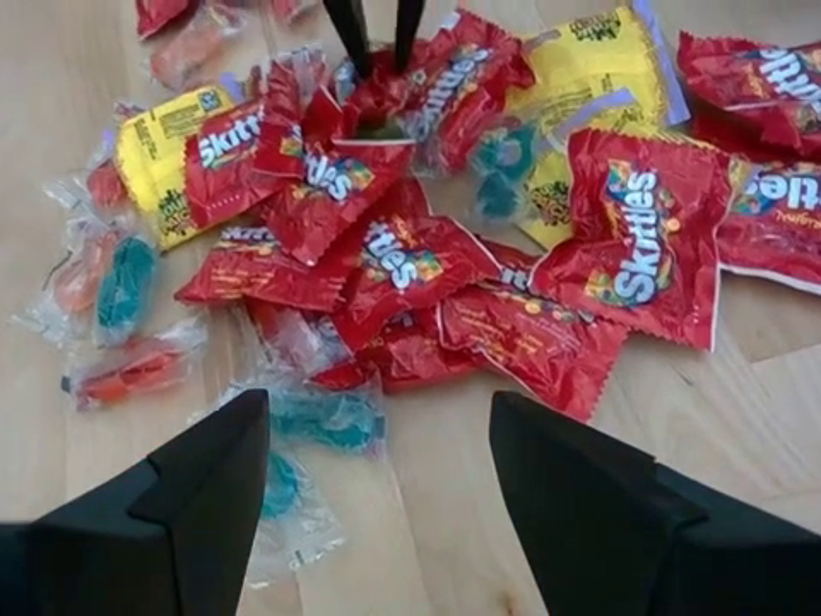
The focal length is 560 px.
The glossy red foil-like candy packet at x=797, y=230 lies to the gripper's right.
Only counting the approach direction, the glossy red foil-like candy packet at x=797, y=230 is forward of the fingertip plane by 11.6 centimetres.
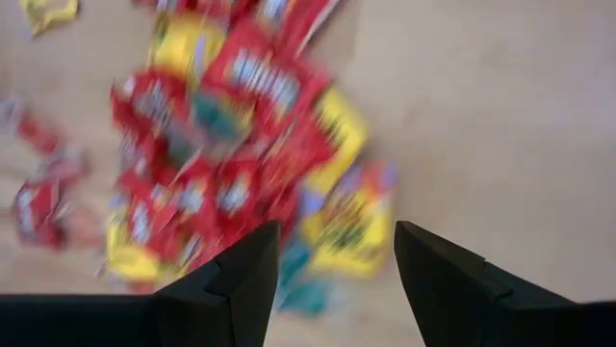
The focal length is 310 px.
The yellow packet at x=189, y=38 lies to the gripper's left.
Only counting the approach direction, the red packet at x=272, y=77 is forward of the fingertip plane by 14.4 centimetres.
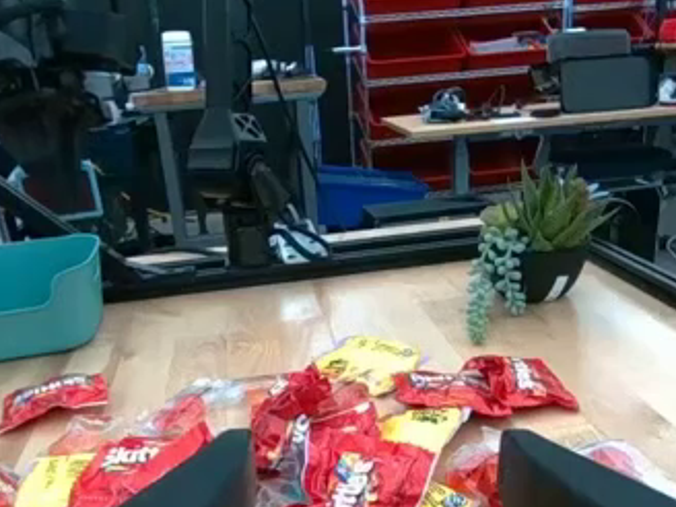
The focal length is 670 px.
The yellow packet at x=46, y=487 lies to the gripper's left.
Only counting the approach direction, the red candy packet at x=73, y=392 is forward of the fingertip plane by 36.6 centimetres.
